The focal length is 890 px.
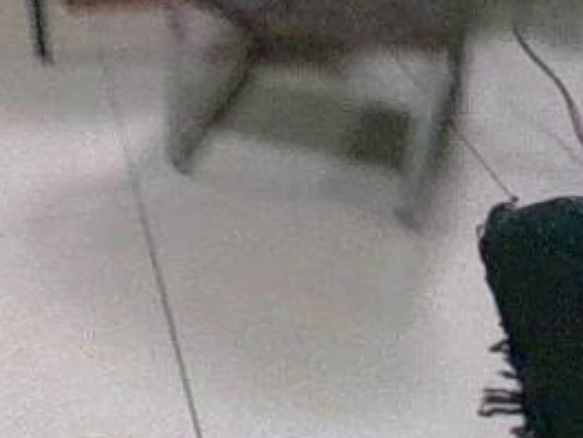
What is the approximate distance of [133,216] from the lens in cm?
128.3

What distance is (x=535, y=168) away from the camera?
143.0 centimetres

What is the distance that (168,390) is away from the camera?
3.448 feet

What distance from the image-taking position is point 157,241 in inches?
49.15

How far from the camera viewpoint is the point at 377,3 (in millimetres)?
1085

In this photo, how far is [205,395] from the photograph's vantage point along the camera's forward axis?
1.05 metres

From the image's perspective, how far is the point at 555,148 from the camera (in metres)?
1.47
